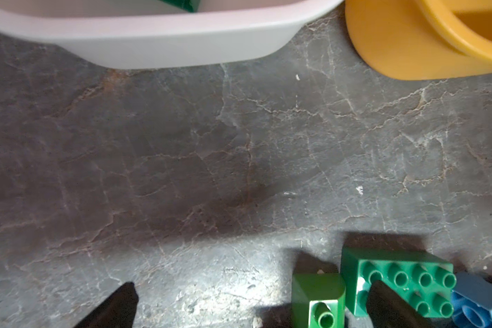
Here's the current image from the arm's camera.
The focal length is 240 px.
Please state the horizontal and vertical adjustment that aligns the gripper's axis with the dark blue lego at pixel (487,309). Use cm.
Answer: right 13.9 centimetres, down 4.7 centimetres
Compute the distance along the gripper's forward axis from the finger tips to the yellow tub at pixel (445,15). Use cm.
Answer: approximately 3.9 centimetres
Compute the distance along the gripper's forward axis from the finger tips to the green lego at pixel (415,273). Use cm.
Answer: approximately 3.5 centimetres
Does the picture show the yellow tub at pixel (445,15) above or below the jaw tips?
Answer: above
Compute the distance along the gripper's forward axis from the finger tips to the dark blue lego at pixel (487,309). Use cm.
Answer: approximately 2.3 centimetres
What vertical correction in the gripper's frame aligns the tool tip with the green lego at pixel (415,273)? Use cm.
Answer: down 3.2 centimetres
